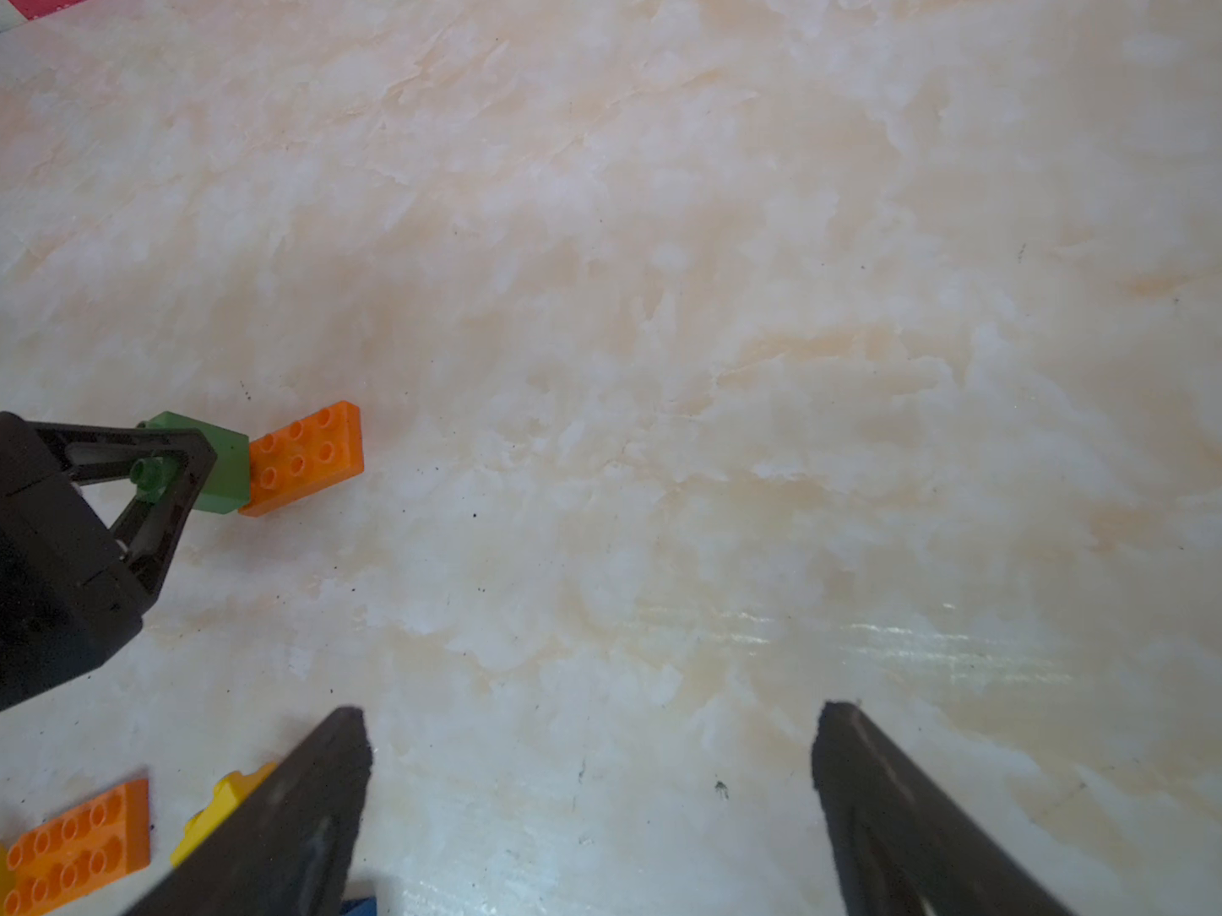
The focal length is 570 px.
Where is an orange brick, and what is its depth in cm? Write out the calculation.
Position in the image: (308, 454)
Endpoints: (284, 427), (312, 492)
Size in the image = sqrt((312 - 284)^2 + (492 - 427)^2) = 71 px
Physical size: about 3.2 cm
Depth = focal length * physical size / size in the image = 570 * 3.2 / 71 = 25.7 cm
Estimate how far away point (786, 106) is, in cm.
24.2
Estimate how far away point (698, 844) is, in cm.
17.4
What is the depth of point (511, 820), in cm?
19.4
